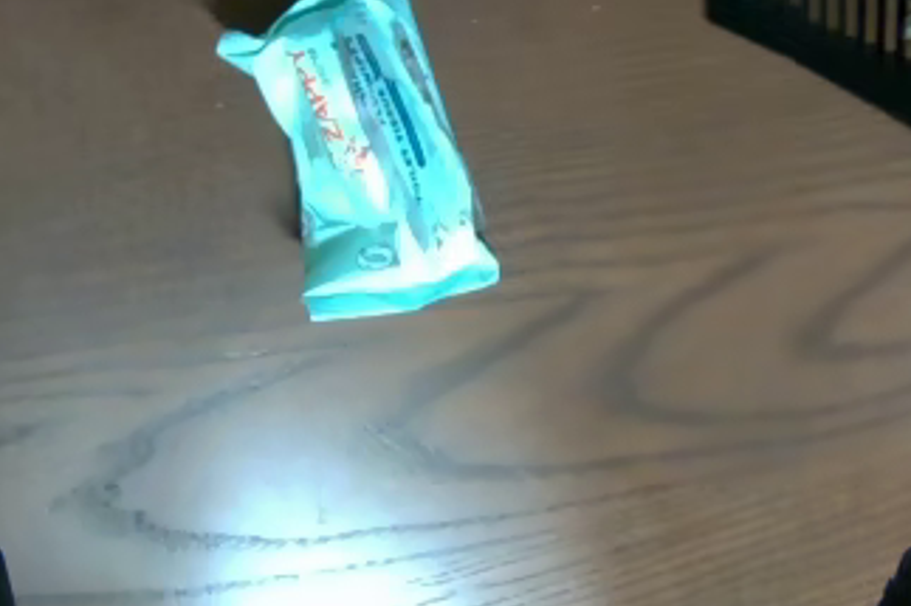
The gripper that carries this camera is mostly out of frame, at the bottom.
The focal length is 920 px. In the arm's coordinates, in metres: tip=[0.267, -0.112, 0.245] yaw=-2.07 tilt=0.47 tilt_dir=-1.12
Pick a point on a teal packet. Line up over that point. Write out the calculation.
Teal packet: pixel (337, 63)
Spot straight below the gripper: (243, 307)
Offset right in the picture ≈ 0.027 m
Offset up in the picture ≈ 0.086 m
Picture right, in the arm's axes = (cos(yaw), sin(yaw)) = (cos(-2.07), sin(-2.07)) = (-0.479, -0.878)
Picture up, in the arm's axes = (-sin(yaw), cos(yaw)) = (0.878, -0.479)
Move = offset right × picture right + offset up × picture up = 0.027 × (-0.479, -0.878) + 0.086 × (0.878, -0.479) = (0.063, -0.065) m
Target = tip + move = (0.267, -0.112) + (0.063, -0.065) = (0.330, -0.177) m
Distance to move = √(0.063² + (-0.065)²) = 0.091 m
Lined up before moving (within 0.02 m)? 0.091 ≥ 0.02, so no
